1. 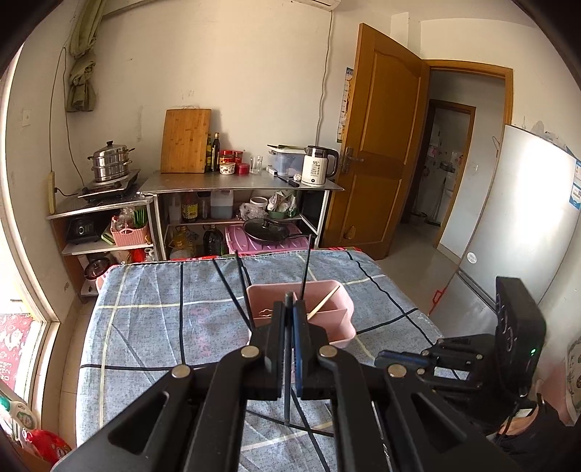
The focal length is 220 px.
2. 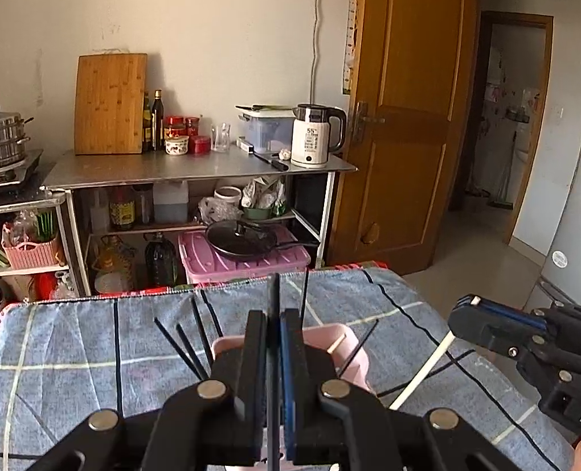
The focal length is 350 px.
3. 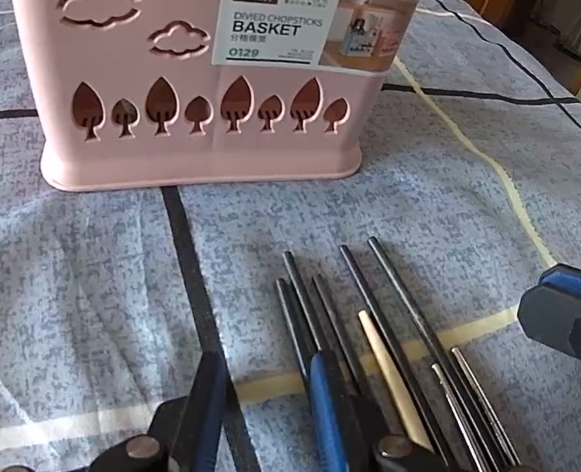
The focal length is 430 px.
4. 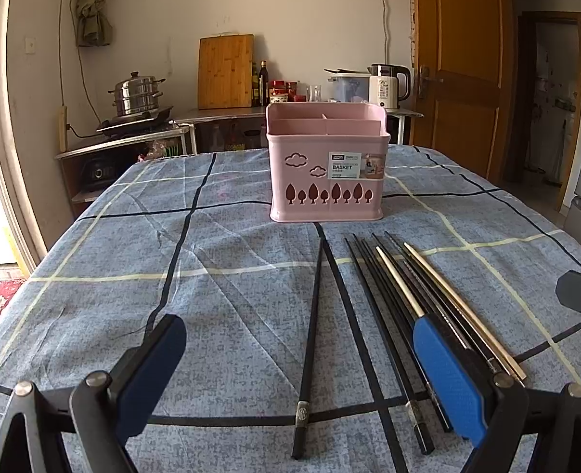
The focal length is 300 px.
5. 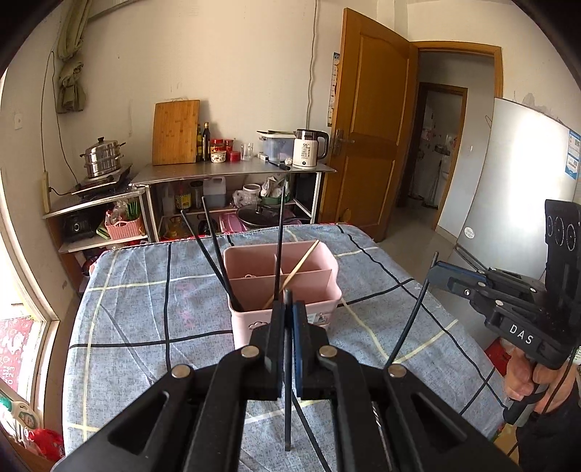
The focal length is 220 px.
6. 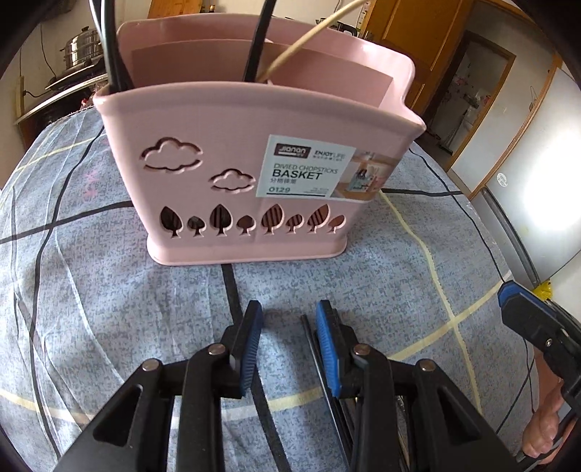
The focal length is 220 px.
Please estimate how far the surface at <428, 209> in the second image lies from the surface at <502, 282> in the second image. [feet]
2.9 feet
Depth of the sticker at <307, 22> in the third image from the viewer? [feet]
0.4 feet
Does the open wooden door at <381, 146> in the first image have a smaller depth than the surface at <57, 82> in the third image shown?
no
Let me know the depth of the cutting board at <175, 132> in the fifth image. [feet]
3.8 feet
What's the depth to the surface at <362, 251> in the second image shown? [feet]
6.0 feet
